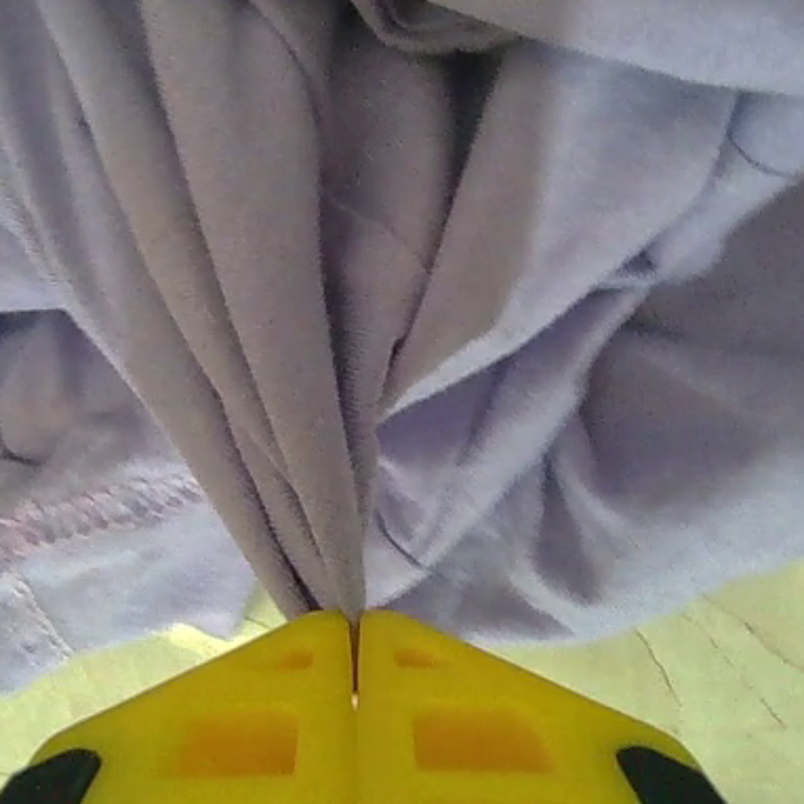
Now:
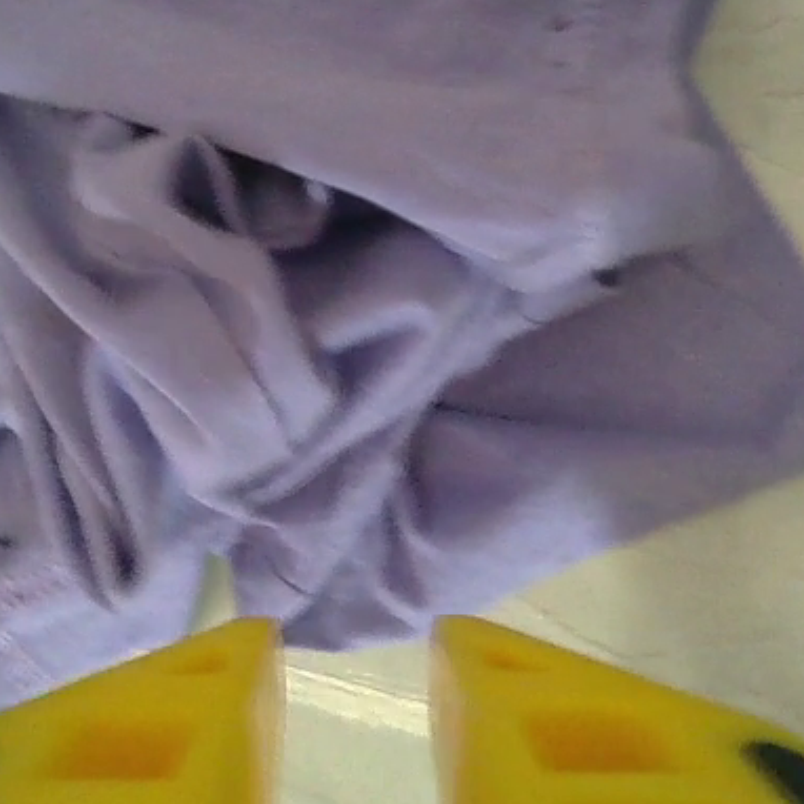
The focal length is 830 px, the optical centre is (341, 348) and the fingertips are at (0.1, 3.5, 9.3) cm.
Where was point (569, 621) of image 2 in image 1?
[782, 643]
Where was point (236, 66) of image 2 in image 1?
out of view
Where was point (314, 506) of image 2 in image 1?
[455, 442]
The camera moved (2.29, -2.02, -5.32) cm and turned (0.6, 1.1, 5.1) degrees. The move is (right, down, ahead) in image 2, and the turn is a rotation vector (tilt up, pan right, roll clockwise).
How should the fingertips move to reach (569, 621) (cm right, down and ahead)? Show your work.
In image 1: (782, 643)
Lens distortion: small
Without the rotation = (782, 643) rotated by (-0.6, -1.1, -5.1) degrees = (788, 610)
Shift in x = 788 - 569 = 219 px
Pixels from centre = 788 - 341 = 447 px
Depth = (focal length · move right - pixels from centre · move ahead) / shift = (830 · 2.29 - 447 · (-5.32)) / 219 = (1900.7 - (-2378.04)) / 219 = 4278.74 / 219 = 19.5 cm
Right of the camera = (x - centre x) · depth / focal length = (569 - 341) · 19.5 / 830 = 5.4 cm
Down from the camera = (y - centre y) · depth / focal length = (621 - 348) · 19.5 / 830 = 6.4 cm
From the fingertips = (right, down, depth) - fingertips = (5.4, 6.4, 19.5) - (0.1, 3.5, 9.3) = (5.3, 2.9, 10.2) cm
If I closed now, would that point be between the fingertips? no
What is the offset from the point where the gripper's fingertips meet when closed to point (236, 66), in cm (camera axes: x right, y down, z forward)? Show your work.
In image 1: out of view, so can't triangulate
Depth ≈ 14.0 cm
Right of the camera = (x - centre x) · depth / focal length = (236 - 341) · 14.0 / 830 = -1.8 cm
Down from the camera = (y - centre y) · depth / focal length = (66 - 348) · 14.0 / 830 = -4.8 cm
From the fingertips = (right, down, depth) - fingertips = (-1.8, -4.8, 14.0) - (0.1, 3.5, 9.3) = (-1.9, -8.3, 4.7) cm
If I closed now, would that point be between the fingertips? no
